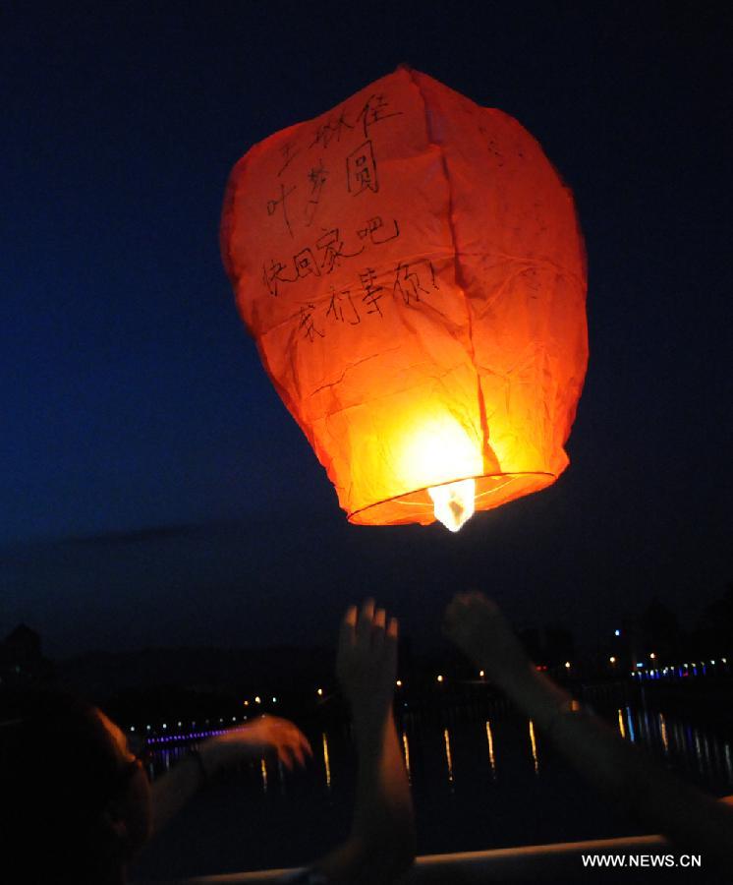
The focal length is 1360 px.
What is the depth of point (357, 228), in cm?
265.1
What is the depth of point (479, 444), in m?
2.632
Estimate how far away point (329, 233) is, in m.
2.678
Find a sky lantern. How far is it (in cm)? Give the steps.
Position in the image: (414, 299)
Endpoints: (355, 94), (477, 507)
Size in pixels = √((477 − 355)² + (507 − 94)²) = 431 px
True size ≈ 85.0 cm
Depth = focal length × true size / size in pixels = 1360 × 85.0 / 431 = 268.2 cm
